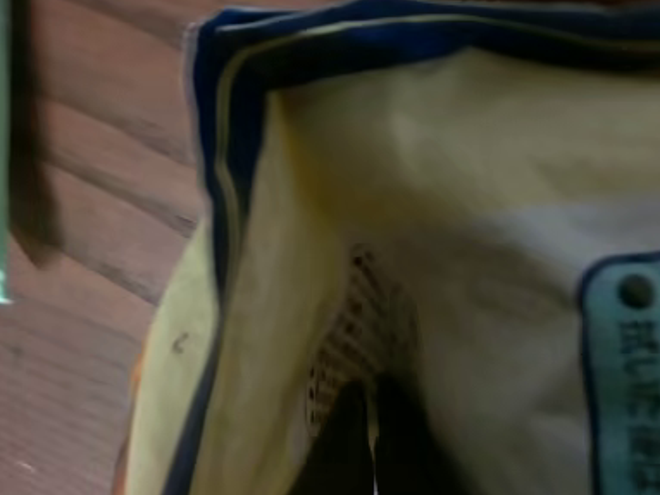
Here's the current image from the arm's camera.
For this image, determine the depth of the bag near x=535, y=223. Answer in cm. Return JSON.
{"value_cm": 7.8}

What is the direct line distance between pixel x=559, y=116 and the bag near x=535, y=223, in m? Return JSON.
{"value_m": 0.015}

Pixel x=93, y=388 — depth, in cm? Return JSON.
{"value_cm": 12.5}

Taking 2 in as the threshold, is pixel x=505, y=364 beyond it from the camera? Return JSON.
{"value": true}

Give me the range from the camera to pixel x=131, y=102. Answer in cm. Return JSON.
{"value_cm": 9.3}

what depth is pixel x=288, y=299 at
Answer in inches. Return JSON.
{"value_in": 3.3}

